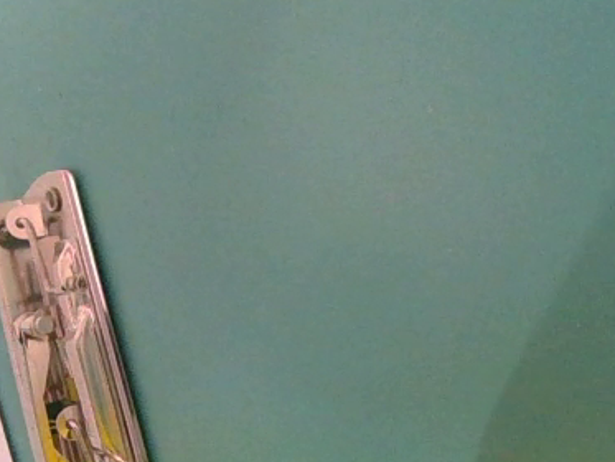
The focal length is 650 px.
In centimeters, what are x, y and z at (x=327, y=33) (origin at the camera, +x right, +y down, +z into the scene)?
(0.3, -2.8, 9.5)

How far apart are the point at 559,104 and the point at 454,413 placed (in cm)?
4.3

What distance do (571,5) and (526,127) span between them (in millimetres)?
14

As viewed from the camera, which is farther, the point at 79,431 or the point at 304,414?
the point at 79,431

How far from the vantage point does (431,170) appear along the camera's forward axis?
0.09 m

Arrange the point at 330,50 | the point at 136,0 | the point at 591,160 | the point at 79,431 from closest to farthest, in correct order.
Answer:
the point at 591,160 < the point at 330,50 < the point at 136,0 < the point at 79,431

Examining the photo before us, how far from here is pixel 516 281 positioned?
0.08 meters

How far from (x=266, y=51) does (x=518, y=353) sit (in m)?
0.06

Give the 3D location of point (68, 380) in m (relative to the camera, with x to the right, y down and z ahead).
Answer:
(-0.056, 0.035, 0.151)

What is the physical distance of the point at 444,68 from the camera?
0.08m

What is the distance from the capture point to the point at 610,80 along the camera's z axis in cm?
7.0

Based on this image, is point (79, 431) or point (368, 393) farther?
point (79, 431)

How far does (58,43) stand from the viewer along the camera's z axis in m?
0.14

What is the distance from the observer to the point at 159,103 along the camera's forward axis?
0.12m

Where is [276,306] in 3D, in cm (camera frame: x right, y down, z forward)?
(-0.5, 1.3, 10.9)

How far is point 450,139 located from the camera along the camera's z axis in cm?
8.4

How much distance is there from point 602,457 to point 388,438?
1.26 inches

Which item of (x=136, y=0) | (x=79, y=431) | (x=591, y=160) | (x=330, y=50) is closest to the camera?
(x=591, y=160)

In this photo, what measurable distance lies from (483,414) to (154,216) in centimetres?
7.4

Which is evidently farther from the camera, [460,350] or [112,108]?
[112,108]

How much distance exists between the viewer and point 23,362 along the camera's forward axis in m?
0.16

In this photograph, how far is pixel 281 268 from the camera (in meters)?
0.11

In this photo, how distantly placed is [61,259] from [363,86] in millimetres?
90
